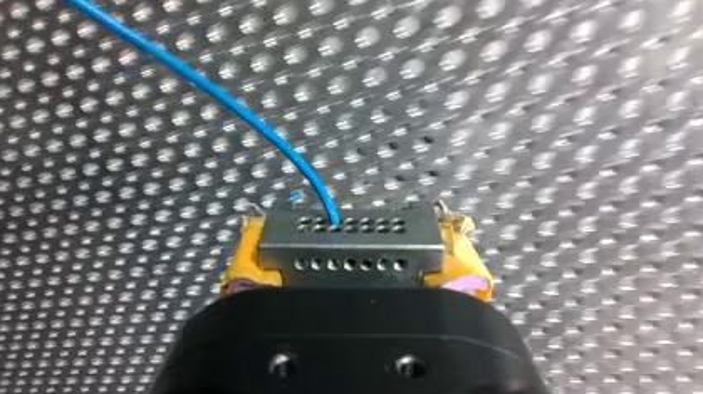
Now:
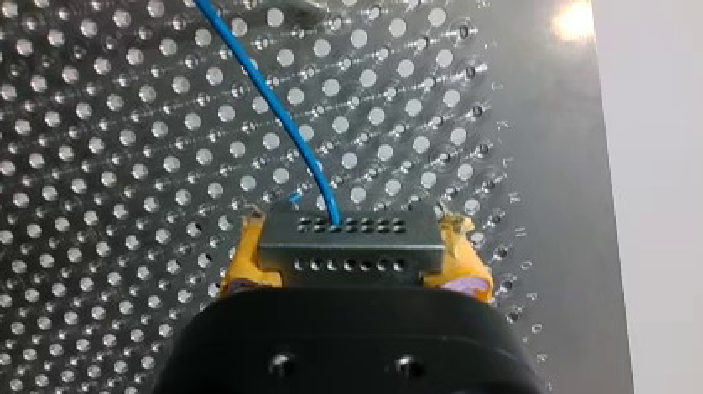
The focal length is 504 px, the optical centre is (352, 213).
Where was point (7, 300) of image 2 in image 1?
[321, 159]
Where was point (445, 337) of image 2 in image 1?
on the gripper
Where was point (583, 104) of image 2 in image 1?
out of view
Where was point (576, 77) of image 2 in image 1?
out of view
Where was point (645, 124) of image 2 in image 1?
out of view
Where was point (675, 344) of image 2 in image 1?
out of view
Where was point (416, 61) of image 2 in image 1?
out of view
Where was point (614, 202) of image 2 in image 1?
out of view
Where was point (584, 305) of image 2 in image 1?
out of view
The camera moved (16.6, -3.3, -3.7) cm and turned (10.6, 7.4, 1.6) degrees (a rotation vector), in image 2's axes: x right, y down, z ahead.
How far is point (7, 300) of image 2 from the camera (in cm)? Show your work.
In image 1: (321, 159)
Lens distortion: small
Without the rotation = (321, 159) rotated by (-10.6, -7.4, -1.6) degrees = (255, 254)
Disparity in x = 255 − 7 = 248 px
Pixels from centre = 255 − 352 = -97 px
Depth = (focal length × move right − pixels from centre × move ahead) ÷ disparity = (504 × 16.6 − (-97) × (-3.7)) ÷ 248 = (8366.4 − 358.9) ÷ 248 = 8007.5 ÷ 248 = 32.3 cm
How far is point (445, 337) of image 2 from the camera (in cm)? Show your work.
In image 1: it moves with the camera, so can't triangulate
Depth ≈ 8.1 cm
